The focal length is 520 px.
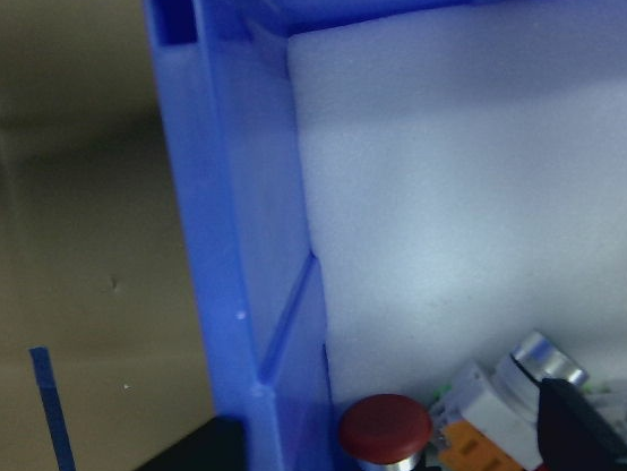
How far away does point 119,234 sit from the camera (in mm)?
238

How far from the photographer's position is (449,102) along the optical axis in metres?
0.20

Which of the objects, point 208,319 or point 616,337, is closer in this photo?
point 208,319

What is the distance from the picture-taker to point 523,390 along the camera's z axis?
0.19m

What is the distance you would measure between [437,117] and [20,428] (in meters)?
0.24

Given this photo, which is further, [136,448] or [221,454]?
[136,448]

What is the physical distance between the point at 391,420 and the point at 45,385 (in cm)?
16.5

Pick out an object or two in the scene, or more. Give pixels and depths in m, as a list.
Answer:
- red-capped button [384,427]: 0.208 m
- foam liner [473,178]: 0.205 m

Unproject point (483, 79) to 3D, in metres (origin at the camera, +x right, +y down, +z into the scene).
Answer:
(0.065, -0.059, 0.197)

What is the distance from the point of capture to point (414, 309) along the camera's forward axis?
218mm

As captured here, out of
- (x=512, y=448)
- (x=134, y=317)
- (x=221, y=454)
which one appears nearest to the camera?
(x=221, y=454)

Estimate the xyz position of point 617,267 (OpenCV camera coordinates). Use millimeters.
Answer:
(121, 13, 205)

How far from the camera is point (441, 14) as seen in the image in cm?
19.4

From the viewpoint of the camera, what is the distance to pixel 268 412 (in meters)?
0.12

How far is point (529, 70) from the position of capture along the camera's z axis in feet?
0.64

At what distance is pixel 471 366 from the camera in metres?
0.21

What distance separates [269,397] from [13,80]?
0.20 meters

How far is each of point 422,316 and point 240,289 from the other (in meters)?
0.12
